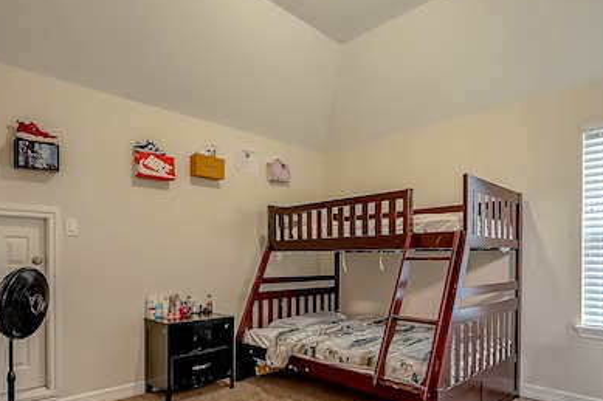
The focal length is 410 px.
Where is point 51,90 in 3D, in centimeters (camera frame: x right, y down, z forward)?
(-178, -77, 303)

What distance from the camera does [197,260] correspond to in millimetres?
3704

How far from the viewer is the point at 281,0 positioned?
3333 millimetres

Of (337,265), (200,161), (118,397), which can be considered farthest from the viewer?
(337,265)

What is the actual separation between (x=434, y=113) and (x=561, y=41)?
1122mm

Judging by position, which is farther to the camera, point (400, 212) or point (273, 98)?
point (273, 98)

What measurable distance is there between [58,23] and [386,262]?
3.35 metres

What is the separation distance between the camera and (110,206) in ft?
10.6

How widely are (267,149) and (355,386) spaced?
2543 millimetres

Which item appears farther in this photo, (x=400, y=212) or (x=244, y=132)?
(x=244, y=132)

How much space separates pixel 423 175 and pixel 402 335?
1.57m

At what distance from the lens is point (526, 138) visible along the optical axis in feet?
11.1

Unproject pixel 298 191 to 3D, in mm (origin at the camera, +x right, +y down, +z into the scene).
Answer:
(-33, -86, 4682)

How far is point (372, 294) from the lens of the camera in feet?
14.1

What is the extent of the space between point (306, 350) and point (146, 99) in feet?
7.86

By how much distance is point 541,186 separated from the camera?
328cm

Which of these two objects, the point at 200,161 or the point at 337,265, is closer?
the point at 200,161

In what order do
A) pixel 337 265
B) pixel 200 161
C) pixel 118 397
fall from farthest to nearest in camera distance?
pixel 337 265 → pixel 200 161 → pixel 118 397

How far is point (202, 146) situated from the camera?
12.5 feet

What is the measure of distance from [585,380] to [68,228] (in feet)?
13.0

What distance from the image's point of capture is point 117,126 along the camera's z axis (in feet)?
10.9

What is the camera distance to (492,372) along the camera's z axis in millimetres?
2826

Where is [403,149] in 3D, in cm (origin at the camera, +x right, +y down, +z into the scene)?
(103, -50, 421)
